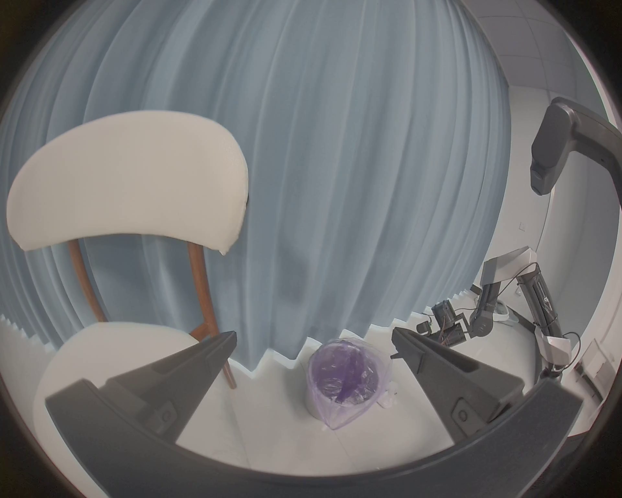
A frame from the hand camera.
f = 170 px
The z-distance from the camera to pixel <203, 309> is 0.310 m.
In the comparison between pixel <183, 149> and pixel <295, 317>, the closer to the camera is pixel <183, 149>.
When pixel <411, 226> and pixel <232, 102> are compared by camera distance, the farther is pixel <411, 226>.
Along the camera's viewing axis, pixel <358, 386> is 0.377 m out.
